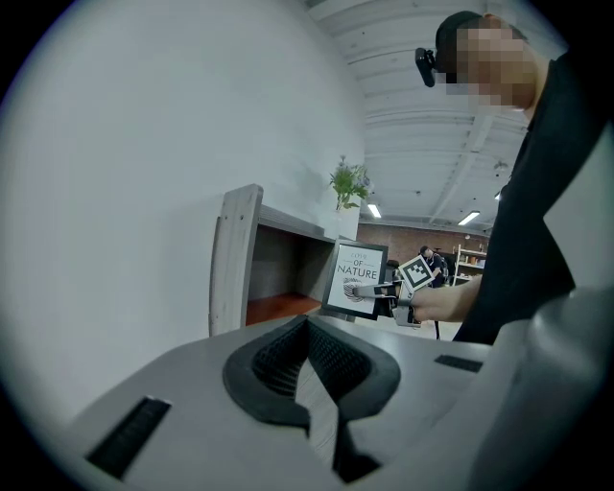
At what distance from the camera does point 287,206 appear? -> Approx. 17.7 in
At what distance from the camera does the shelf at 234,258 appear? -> Approx. 9.0 in
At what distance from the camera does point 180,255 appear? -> Approx. 9.0 in
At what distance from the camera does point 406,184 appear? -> Approx. 99.7 in
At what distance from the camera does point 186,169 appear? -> Approx. 8.3 in
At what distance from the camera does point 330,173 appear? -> Approx. 25.3 in
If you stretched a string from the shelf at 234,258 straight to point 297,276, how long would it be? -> Approx. 13.2 in
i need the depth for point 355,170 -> Approx. 18.7 in
